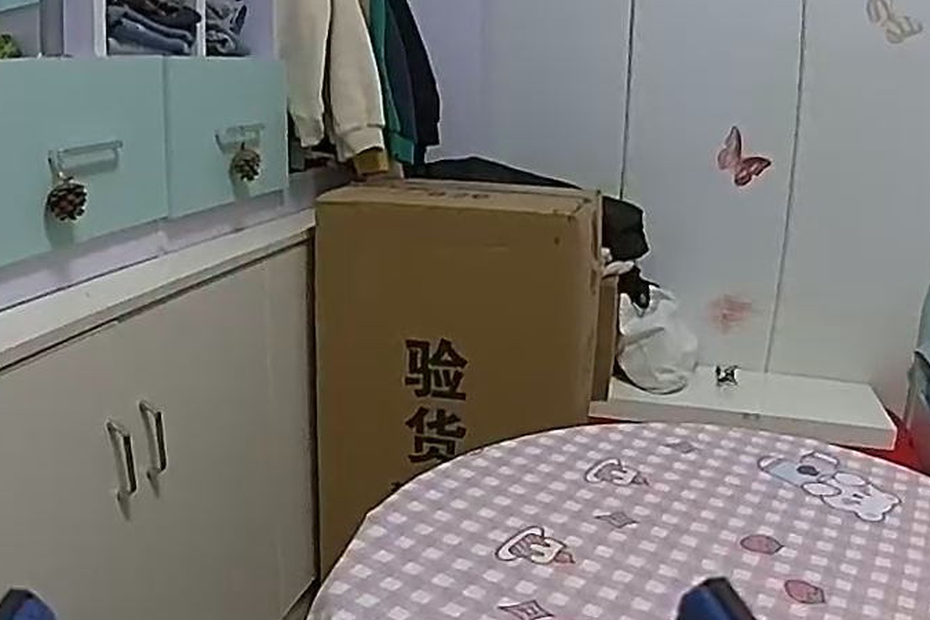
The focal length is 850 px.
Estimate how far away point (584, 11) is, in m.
1.786
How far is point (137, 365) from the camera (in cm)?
103.5
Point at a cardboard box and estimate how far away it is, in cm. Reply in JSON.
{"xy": [459, 299], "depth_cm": 135.4}
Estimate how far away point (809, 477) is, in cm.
66.9
